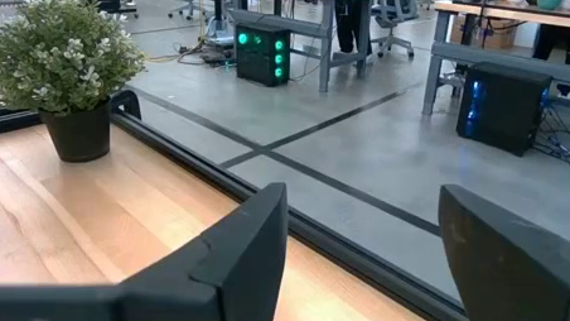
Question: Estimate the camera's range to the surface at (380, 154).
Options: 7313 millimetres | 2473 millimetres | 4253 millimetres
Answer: 2473 millimetres

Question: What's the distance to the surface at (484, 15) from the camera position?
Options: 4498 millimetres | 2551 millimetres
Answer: 2551 millimetres

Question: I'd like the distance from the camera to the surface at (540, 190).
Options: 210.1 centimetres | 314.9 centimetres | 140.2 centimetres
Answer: 210.1 centimetres

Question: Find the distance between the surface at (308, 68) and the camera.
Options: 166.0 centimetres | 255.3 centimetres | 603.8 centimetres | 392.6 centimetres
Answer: 392.6 centimetres

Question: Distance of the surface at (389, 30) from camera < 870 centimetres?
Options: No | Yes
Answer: Yes

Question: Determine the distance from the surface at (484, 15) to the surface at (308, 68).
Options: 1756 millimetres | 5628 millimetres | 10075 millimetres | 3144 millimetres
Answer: 1756 millimetres

